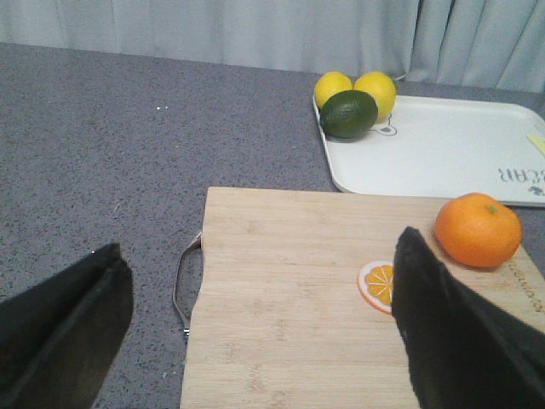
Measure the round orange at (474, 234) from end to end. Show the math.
True size ≈ 6.9 cm
Endpoints: (458, 261), (496, 200)
Apparent size = √((496 - 458)² + (261 - 200)²) = 72 px
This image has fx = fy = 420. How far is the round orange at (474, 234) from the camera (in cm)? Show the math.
Depth = focal length · true size / apparent size = 420 · 6.9 / 72 = 40.2 cm
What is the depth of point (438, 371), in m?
0.09
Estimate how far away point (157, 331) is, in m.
0.34
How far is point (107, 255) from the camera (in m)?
0.09
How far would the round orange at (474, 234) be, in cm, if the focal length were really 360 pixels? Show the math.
Depth = focal length · true size / apparent size = 360 · 6.9 / 72 = 34.5 cm
